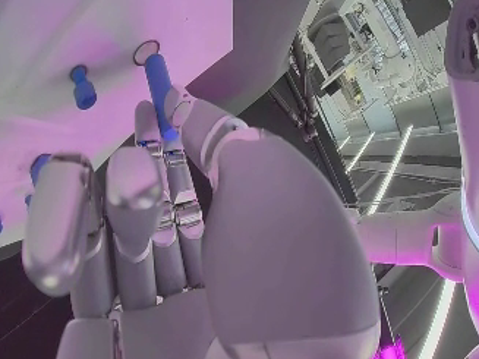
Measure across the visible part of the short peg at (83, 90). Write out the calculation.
Real size ≈ 2.4 cm
Opposite edges: (77, 66), (88, 109)
Apparent size = √((88 − 77)² + (109 − 66)²) = 44 px
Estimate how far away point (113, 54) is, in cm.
11.8
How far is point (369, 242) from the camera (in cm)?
35.4
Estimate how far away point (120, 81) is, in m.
0.146
